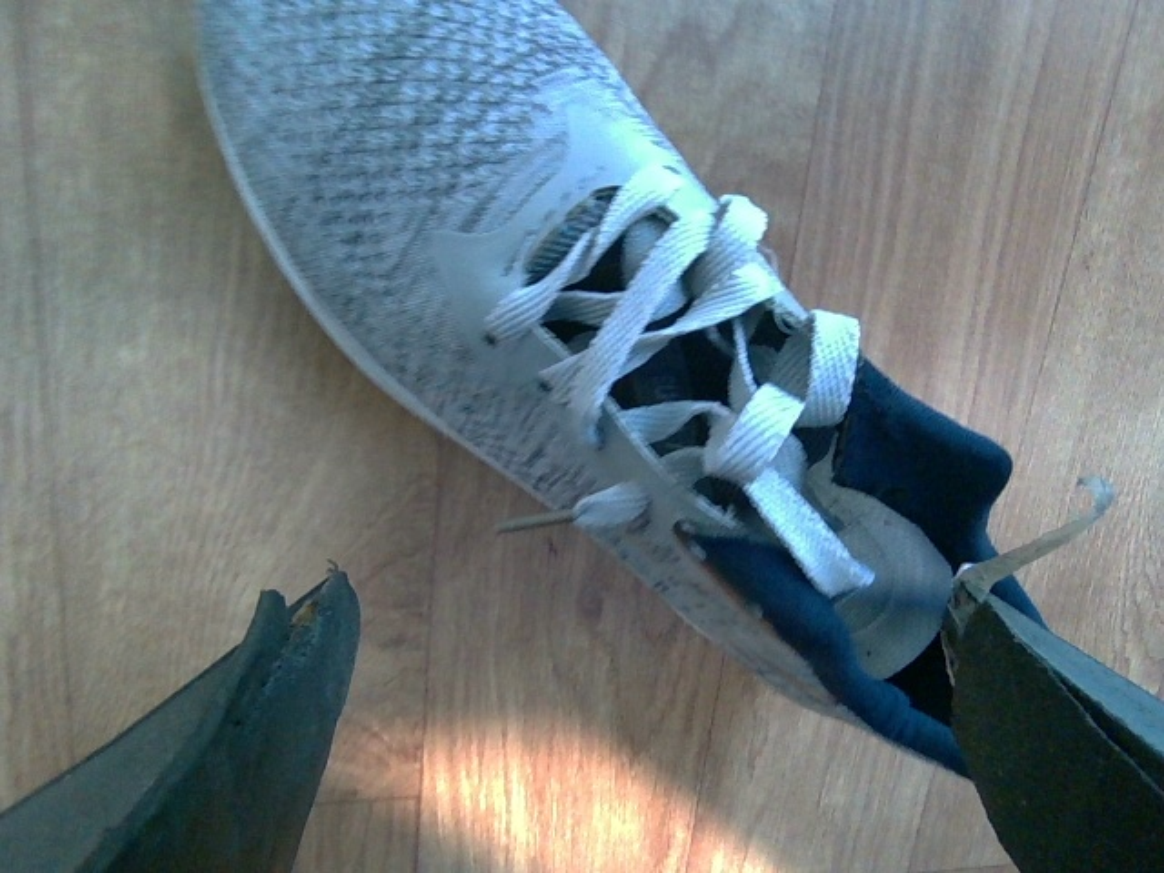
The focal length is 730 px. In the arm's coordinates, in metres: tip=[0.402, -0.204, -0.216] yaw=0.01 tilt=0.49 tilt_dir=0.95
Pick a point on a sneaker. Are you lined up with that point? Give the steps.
Sneaker: pixel (466, 195)
Where the gripper would land: (520, 495)
Gap right in the picture ≈ -0.016 m
Gap up in the picture ≈ 0.063 m
Picture right, in the arm's axes = (cos(yaw), sin(yaw)) = (cos(0.01), sin(0.01)) = (1.000, 0.010)
Picture up, in the arm's axes = (-sin(yaw), cos(yaw)) = (-0.010, 1.000)
Move = gap right × picture right + gap up × picture up = -0.016 × (1.000, 0.010) + 0.063 × (-0.010, 1.000) = (-0.017, 0.063) m
New position = tip + move = (0.402, -0.204) + (-0.017, 0.063) = (0.385, -0.141) m
Distance to move = √((-0.017)² + 0.063²) = 0.065 m
Lined up (within 0.02 m)? 0.065 ≥ 0.02, so no
